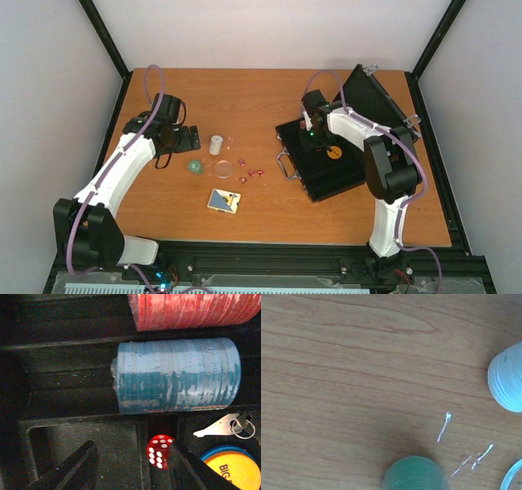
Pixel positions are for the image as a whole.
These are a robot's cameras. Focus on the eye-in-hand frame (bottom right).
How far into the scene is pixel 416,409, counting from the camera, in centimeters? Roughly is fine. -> About 24 centimeters.
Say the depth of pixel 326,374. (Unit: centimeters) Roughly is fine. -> About 23 centimeters.
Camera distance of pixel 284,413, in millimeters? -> About 228 millimeters.
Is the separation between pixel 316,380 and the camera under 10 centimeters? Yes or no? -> No.
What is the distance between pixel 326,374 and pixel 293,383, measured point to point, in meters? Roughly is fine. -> About 0.02 meters.
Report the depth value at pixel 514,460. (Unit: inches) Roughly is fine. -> About 9 inches.
